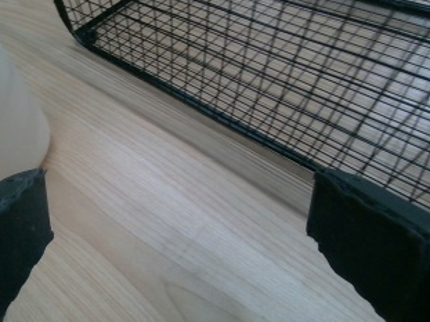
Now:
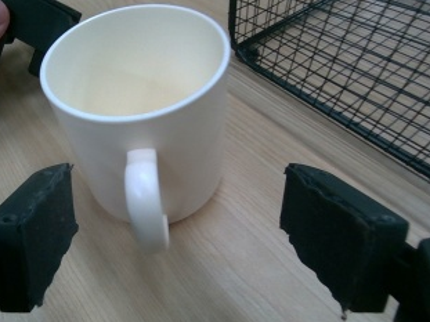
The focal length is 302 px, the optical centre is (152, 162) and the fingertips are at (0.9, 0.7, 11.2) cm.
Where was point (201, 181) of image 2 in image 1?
[13, 151]
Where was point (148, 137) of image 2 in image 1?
out of view
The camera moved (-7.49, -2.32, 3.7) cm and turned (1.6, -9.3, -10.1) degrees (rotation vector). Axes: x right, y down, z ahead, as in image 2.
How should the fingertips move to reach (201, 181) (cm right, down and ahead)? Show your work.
Same point in image 1: (13, 151)
Lens distortion: small
With the camera's turn undone = (13, 151) rotated by (-1.6, 9.3, 10.1) degrees = (72, 141)
Shift in x = 72 - 201 = -129 px
Pixels from centre = 72 - 152 = -80 px
Depth = (focal length × move right - pixels from centre × move ahead) / shift = (302 × (-7.49) - (-80) × 3.7) / (-129) = (-2261.98 - (-296)) / (-129) = -1965.98 / (-129) = 15.2 cm
Right of the camera = (x - centre x) × depth / focal length = (201 - 152) × 15.2 / 302 = 2.5 cm
Down from the camera = (y - centre y) × depth / focal length = (181 - 162) × 15.2 / 302 = 1.0 cm
From the fingertips = (right, down, depth) - fingertips = (2.5, 1.0, 15.2) - (0.9, 0.7, 11.2) = (1.6, 0.3, 4.0) cm
Between the fingers? no
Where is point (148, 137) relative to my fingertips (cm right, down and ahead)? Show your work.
Same point in image 1: out of view, so can't triangulate
Depth ≈ 11.0 cm
Right of the camera = (x - centre x) × depth / focal length = (148 - 152) × 11.0 / 302 = -0.1 cm
Down from the camera = (y - centre y) × depth / focal length = (137 - 162) × 11.0 / 302 = -0.9 cm
From the fingertips = (right, down, depth) - fingertips = (-0.1, -0.9, 11.0) - (0.9, 0.7, 11.2) = (-1.0, -1.6, -0.2) cm
Between the fingers? maybe
